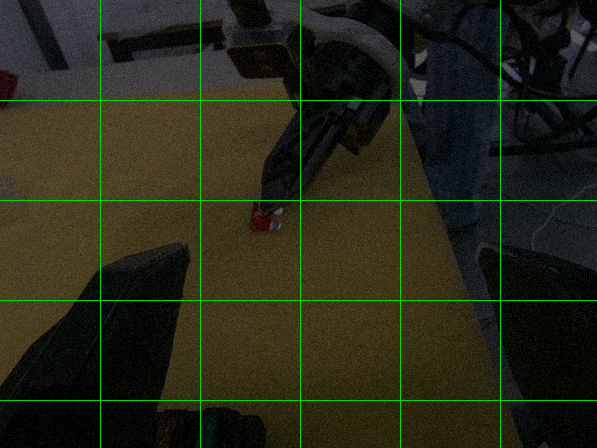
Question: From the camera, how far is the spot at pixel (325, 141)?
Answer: About 26.8 centimetres.

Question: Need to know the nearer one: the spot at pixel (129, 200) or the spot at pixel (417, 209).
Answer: The spot at pixel (417, 209).

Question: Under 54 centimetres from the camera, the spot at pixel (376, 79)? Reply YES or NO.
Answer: YES.

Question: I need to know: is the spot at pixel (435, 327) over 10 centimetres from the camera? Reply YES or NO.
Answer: YES.

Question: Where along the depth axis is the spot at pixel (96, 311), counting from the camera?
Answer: About 6.6 centimetres.

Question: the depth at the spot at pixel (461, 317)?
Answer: About 20.4 centimetres.

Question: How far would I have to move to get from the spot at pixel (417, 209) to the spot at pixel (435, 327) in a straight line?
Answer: About 9.1 centimetres.

